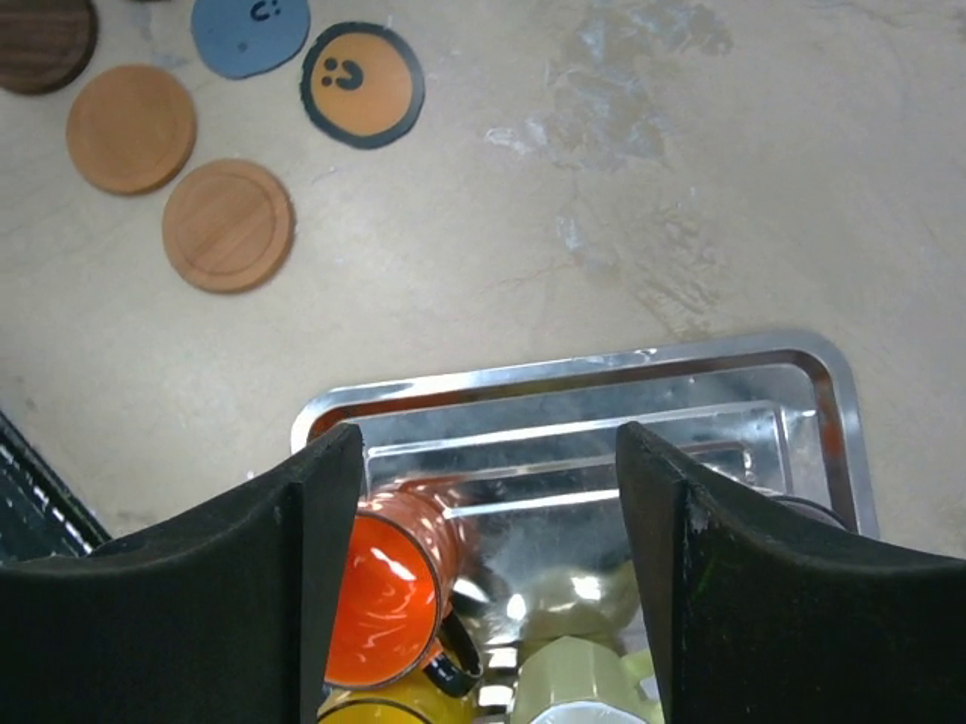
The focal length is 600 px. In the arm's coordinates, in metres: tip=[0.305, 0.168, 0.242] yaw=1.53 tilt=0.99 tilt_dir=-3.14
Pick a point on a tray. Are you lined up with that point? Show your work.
Tray: at (515, 441)
Spot straight below the gripper: (515, 429)
Error right in the image ≈ -0.001 m
Error up in the image ≈ -0.008 m
Image right, in the arm's axes = (cos(yaw), sin(yaw)) = (cos(1.53), sin(1.53)) = (0.041, 0.999)
Image up, in the arm's axes = (-sin(yaw), cos(yaw)) = (-0.999, 0.041)
Move = error right × image right + error up × image up = -0.001 × (0.041, 0.999) + (-0.008) × (-0.999, 0.041) = (0.008, -0.001) m
Target = tip + move = (0.305, 0.168) + (0.008, -0.001) = (0.313, 0.167) m
Length of the move = √(0.008² + (-0.001)²) = 0.008 m
Lined up (within 0.02 m)? 0.008 < 0.02, so yes
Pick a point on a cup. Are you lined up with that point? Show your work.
Cup: at (403, 561)
Spot straight below the gripper: (515, 429)
Error right in the image ≈ -0.053 m
Error up in the image ≈ -0.065 m
Image right, in the arm's axes = (cos(yaw), sin(yaw)) = (cos(1.53), sin(1.53)) = (0.041, 0.999)
Image up, in the arm's axes = (-sin(yaw), cos(yaw)) = (-0.999, 0.041)
Move = error right × image right + error up × image up = -0.053 × (0.041, 0.999) + (-0.065) × (-0.999, 0.041) = (0.063, -0.056) m
Target = tip + move = (0.305, 0.168) + (0.063, -0.056) = (0.368, 0.112) m
Length of the move = √(0.063² + (-0.056)²) = 0.084 m
Lined up (within 0.02 m)? 0.084 ≥ 0.02, so no
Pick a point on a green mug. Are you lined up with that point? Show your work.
Green mug: at (575, 682)
Spot straight below the gripper: (515, 429)
Error right in the image ≈ 0.030 m
Error up in the image ≈ -0.118 m
Image right, in the arm's axes = (cos(yaw), sin(yaw)) = (cos(1.53), sin(1.53)) = (0.041, 0.999)
Image up, in the arm's axes = (-sin(yaw), cos(yaw)) = (-0.999, 0.041)
Move = error right × image right + error up × image up = 0.030 × (0.041, 0.999) + (-0.118) × (-0.999, 0.041) = (0.119, 0.025) m
Target = tip + move = (0.305, 0.168) + (0.119, 0.025) = (0.424, 0.193) m
Length of the move = √(0.119² + 0.025²) = 0.122 m
Lined up (within 0.02 m)? 0.122 ≥ 0.02, so no
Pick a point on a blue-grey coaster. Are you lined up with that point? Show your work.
Blue-grey coaster: at (246, 38)
Spot straight below the gripper: (515, 429)
Error right in the image ≈ -0.183 m
Error up in the image ≈ 0.269 m
Image right, in the arm's axes = (cos(yaw), sin(yaw)) = (cos(1.53), sin(1.53)) = (0.041, 0.999)
Image up, in the arm's axes = (-sin(yaw), cos(yaw)) = (-0.999, 0.041)
Move = error right × image right + error up × image up = -0.183 × (0.041, 0.999) + 0.269 × (-0.999, 0.041) = (-0.276, -0.172) m
Target = tip + move = (0.305, 0.168) + (-0.276, -0.172) = (0.029, -0.004) m
Length of the move = √((-0.276)² + (-0.172)²) = 0.325 m
Lined up (within 0.02 m)? 0.325 ≥ 0.02, so no
